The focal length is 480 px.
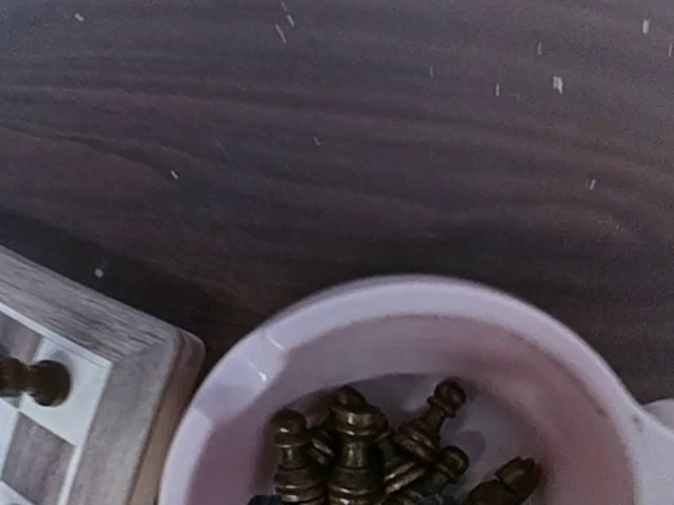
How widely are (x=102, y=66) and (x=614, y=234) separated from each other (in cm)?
26.8

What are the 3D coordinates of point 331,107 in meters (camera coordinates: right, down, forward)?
(-0.003, -0.064, 0.205)

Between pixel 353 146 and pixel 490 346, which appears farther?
pixel 353 146

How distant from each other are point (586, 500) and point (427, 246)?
10.7cm

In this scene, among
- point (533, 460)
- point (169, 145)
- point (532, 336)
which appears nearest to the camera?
point (532, 336)

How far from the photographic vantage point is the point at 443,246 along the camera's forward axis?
0.179m

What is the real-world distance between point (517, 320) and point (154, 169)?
6.44 inches

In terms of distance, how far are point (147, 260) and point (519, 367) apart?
0.147 metres

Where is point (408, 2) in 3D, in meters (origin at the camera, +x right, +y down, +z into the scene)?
(0.037, -0.131, 0.225)

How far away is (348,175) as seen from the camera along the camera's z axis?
0.193 m

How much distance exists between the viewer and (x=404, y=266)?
178 mm

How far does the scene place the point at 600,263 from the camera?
0.172m

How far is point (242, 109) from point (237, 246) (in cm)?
6.7

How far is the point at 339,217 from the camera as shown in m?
0.187

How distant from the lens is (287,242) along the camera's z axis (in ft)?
0.607

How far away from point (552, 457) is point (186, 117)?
205mm

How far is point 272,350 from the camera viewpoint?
4.91 inches

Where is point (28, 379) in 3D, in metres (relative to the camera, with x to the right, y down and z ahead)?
(-0.100, 0.040, 0.129)

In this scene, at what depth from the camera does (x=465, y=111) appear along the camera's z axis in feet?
0.654

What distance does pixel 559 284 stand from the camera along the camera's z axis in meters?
0.171

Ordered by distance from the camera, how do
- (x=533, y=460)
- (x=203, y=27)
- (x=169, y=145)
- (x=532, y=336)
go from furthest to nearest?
(x=203, y=27) > (x=169, y=145) > (x=533, y=460) > (x=532, y=336)

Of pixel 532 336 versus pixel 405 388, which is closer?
pixel 532 336

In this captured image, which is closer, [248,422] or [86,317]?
[248,422]
